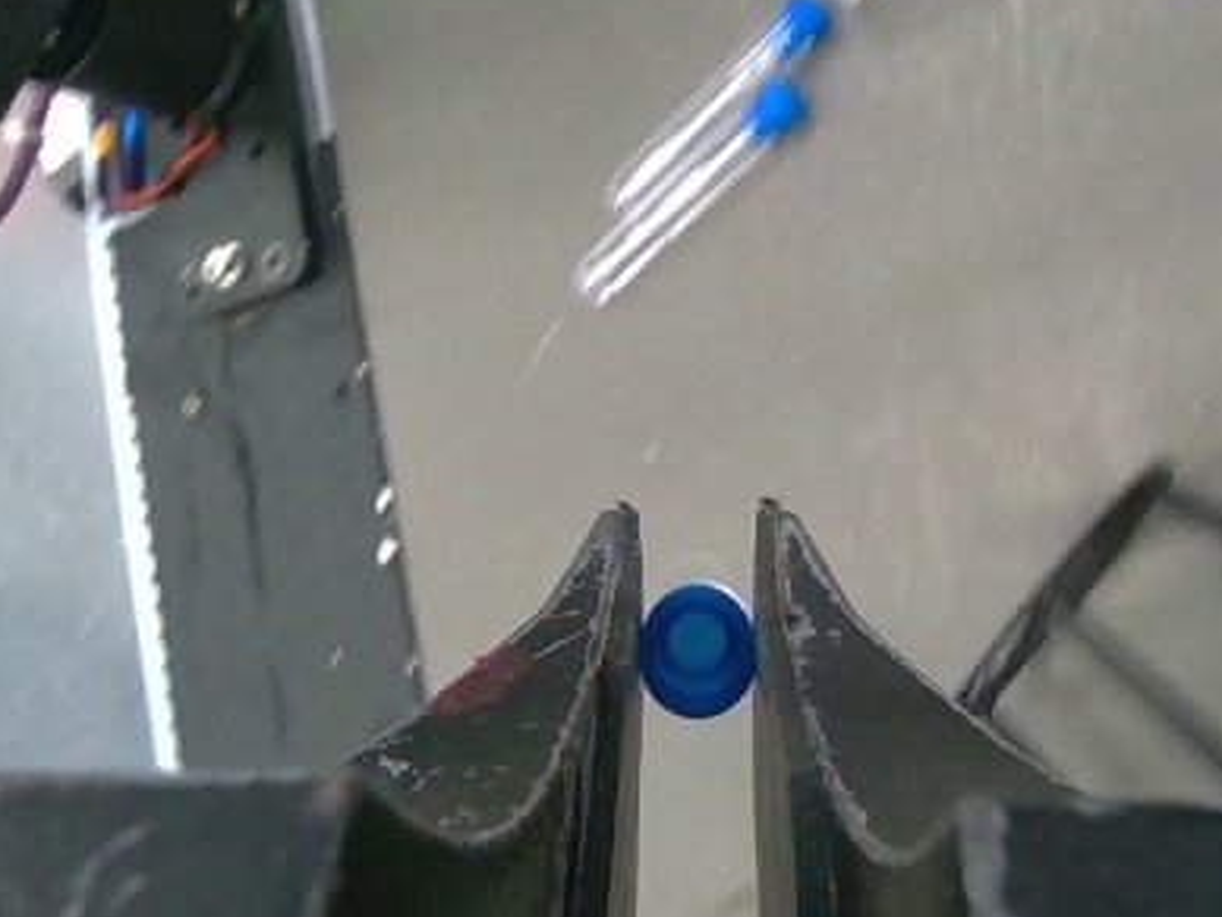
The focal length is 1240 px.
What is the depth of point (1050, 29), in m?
0.317
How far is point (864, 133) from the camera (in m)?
0.339
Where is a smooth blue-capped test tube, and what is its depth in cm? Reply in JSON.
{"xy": [694, 653], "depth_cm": 13.0}
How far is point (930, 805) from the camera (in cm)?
7.0
